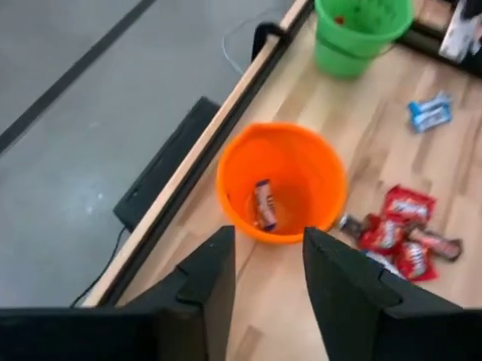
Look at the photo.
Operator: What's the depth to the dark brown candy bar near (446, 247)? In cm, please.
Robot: 51.1 centimeters
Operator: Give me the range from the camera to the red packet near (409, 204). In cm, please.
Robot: 54.8 centimeters
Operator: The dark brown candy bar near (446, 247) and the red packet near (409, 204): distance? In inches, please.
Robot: 3.4 inches
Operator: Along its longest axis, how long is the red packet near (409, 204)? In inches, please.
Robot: 3.1 inches
